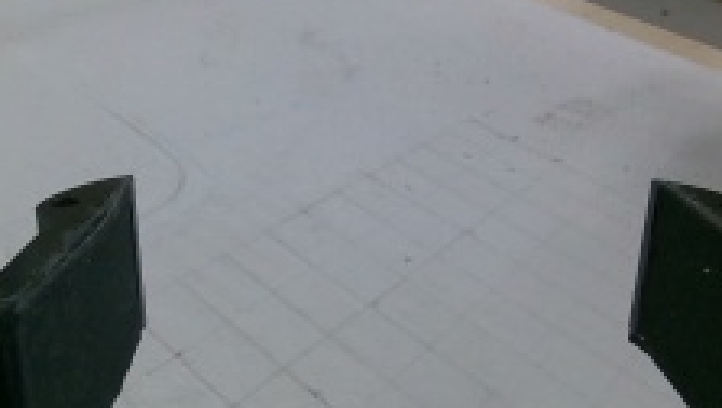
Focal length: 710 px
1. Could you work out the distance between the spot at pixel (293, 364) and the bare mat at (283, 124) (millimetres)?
137mm
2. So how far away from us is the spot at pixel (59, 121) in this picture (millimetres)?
288mm
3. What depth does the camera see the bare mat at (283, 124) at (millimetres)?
314mm
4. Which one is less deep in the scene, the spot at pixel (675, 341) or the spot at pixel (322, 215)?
the spot at pixel (675, 341)
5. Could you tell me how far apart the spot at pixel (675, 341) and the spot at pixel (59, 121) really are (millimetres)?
261mm
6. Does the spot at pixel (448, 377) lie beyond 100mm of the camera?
yep
